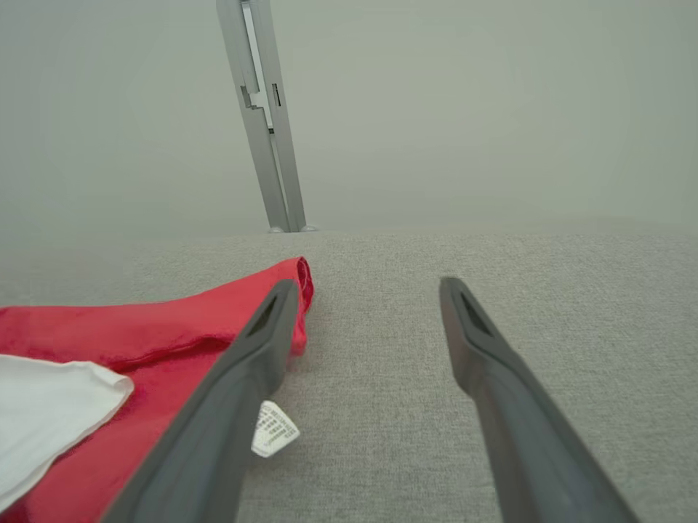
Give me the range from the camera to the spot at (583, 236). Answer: Roughly 353 mm.
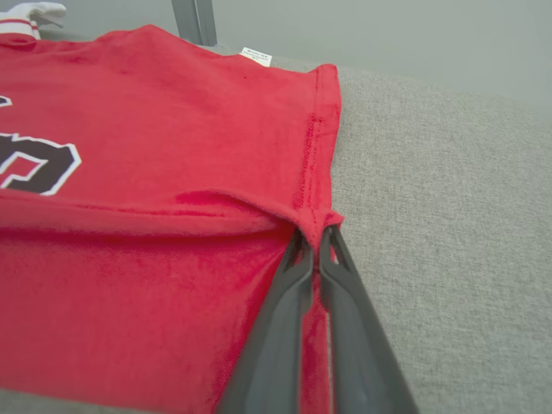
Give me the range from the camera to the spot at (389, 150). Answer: Roughly 187 mm.
